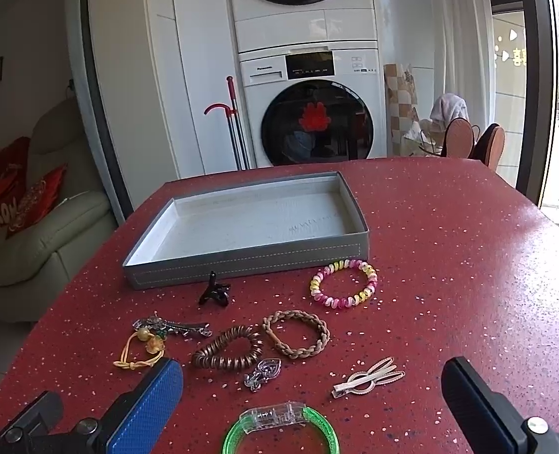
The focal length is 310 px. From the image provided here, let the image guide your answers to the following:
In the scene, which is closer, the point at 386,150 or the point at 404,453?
the point at 404,453

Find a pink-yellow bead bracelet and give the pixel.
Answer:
[344, 283]

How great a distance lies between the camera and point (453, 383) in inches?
3.18

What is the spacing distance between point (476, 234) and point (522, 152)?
0.87m

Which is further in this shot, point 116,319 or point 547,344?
point 116,319

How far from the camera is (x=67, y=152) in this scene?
135.9 centimetres

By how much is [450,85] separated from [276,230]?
1.14m

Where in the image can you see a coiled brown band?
(227, 355)

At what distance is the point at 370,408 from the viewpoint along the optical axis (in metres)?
0.18

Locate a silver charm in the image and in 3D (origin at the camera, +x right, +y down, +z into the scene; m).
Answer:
[262,374], at (-0.015, 0.111, 0.215)

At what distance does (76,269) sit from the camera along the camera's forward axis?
41.01 inches

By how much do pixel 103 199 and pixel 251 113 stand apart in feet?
2.50

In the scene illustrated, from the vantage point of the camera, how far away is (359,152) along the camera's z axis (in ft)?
4.47

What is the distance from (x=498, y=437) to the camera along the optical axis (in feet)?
0.16

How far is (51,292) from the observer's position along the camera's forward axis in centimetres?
95.4

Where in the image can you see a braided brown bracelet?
(296, 334)

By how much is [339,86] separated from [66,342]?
4.268 feet

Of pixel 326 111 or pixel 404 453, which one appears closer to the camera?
pixel 404 453

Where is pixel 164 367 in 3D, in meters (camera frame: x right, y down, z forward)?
(-0.043, 0.049, 0.096)

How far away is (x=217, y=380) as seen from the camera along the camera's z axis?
22.3cm

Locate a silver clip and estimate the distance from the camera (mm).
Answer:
(369, 379), 197 mm

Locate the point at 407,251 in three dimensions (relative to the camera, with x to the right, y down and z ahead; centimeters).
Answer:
(14.8, 2.6, 33.5)

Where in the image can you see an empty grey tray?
[244,264]
